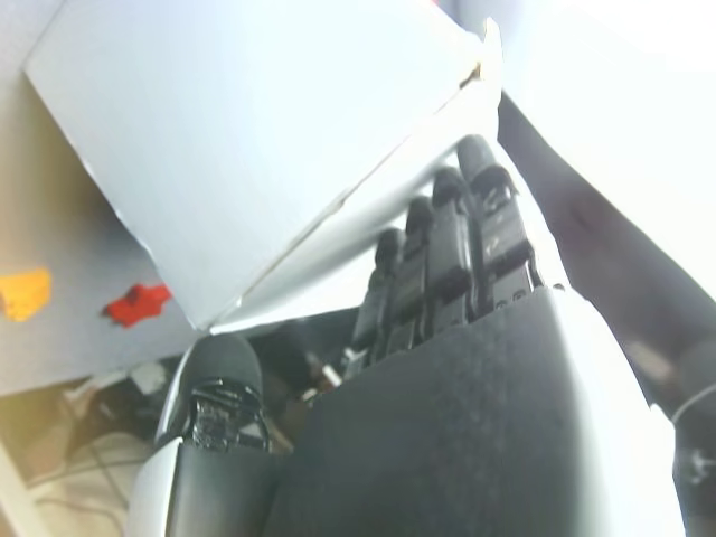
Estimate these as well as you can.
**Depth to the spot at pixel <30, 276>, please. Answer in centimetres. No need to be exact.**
27 centimetres

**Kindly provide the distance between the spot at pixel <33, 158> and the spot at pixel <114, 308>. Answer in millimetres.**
205 millimetres

